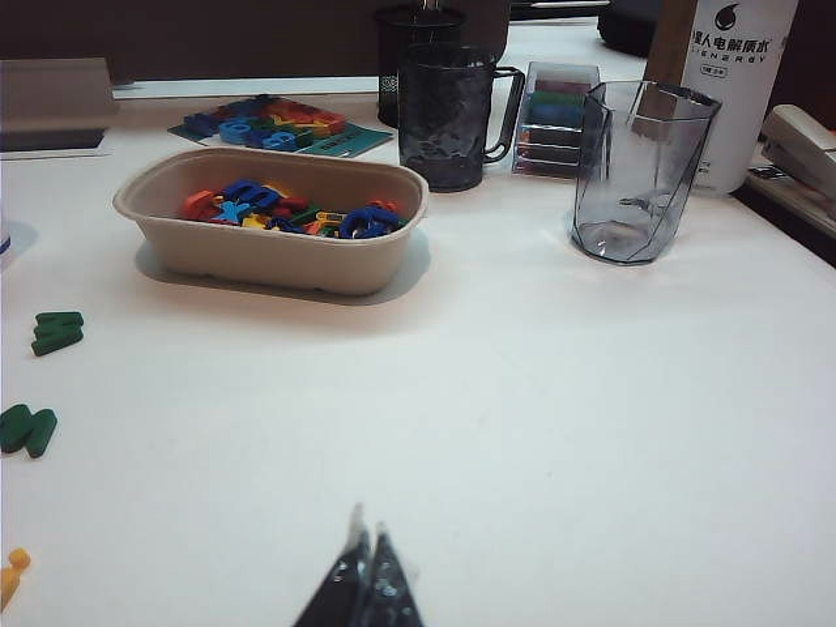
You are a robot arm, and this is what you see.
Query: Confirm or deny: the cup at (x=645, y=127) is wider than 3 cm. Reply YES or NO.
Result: YES
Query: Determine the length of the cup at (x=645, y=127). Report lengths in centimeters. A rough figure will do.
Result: approx. 12 cm
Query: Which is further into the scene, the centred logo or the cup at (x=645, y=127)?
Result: the centred logo
